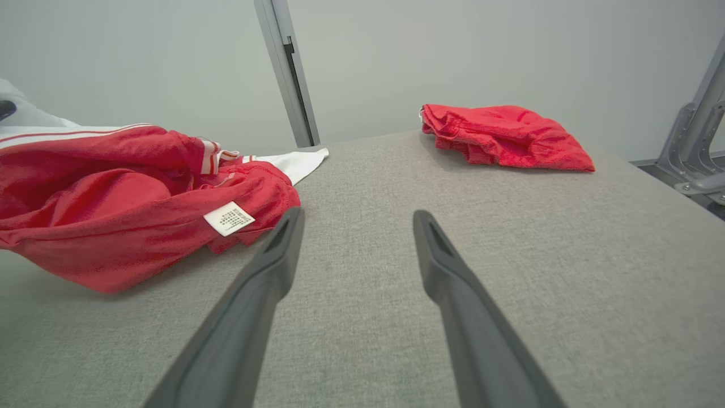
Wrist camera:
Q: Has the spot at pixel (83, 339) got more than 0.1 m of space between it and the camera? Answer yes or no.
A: Yes
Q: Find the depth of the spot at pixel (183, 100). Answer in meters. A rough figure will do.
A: 0.65 m
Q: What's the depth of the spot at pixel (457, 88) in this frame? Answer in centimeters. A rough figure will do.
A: 65 cm
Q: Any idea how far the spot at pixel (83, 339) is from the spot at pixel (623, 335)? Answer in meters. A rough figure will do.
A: 0.35 m
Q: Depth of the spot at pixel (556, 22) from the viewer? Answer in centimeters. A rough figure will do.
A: 57 cm
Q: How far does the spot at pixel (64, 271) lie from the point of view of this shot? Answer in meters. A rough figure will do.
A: 0.19 m
